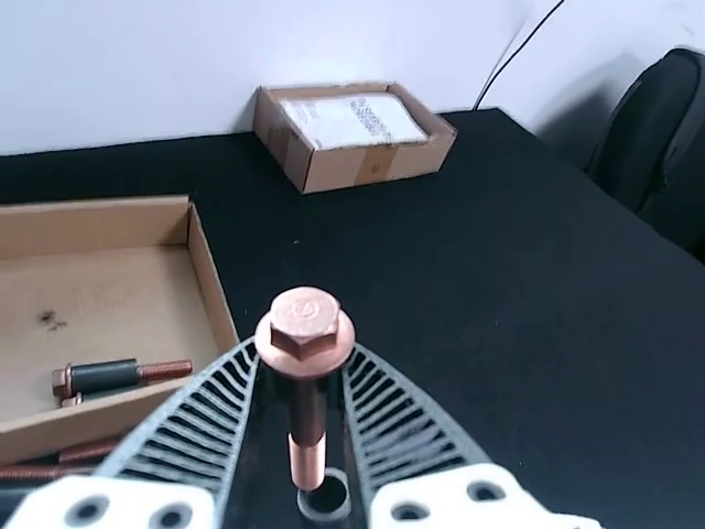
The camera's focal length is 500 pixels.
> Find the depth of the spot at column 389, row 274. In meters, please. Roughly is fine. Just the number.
0.44
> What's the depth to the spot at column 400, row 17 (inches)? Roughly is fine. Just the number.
22
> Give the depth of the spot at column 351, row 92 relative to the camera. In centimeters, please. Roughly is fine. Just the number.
59
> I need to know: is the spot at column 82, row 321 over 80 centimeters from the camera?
No
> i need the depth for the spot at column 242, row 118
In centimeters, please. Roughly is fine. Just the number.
53
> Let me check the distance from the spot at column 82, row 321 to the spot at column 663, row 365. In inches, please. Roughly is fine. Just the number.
20
